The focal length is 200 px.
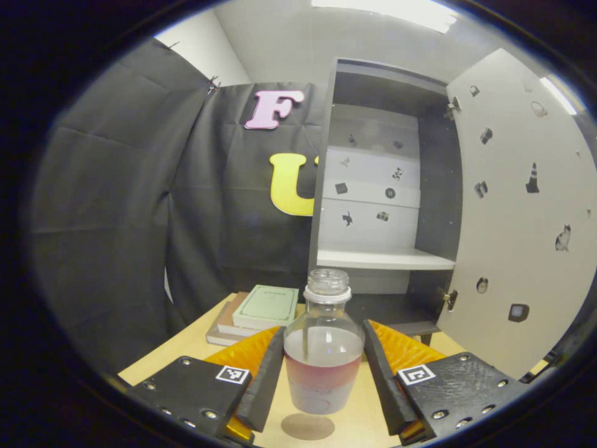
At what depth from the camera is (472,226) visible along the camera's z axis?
35.3 cm

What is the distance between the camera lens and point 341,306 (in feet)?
0.374

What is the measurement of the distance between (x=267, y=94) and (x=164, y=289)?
1.459m

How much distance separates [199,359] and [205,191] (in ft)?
2.930

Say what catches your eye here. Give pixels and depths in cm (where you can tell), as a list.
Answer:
- clear bottle (324, 348)
- round brown coaster (307, 427)
- grey cabinet (372, 205): 72.7 cm

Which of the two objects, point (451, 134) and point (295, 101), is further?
point (295, 101)

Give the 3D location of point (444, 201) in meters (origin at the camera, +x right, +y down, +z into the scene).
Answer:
(0.462, -0.087, 0.507)

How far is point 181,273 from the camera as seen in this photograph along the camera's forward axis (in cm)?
94.8

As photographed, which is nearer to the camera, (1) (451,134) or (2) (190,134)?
(1) (451,134)

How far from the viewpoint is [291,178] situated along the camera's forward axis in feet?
3.177

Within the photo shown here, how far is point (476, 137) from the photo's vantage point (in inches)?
12.14

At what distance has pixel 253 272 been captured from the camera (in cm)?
97.7

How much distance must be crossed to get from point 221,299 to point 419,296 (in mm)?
974

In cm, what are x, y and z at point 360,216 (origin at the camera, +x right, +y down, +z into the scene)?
(23.6, -3.2, 73.4)

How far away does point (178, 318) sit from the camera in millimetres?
902

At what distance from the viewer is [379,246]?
0.705 metres

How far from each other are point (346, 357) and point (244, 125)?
4.129 feet

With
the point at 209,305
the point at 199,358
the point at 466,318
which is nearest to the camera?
the point at 466,318
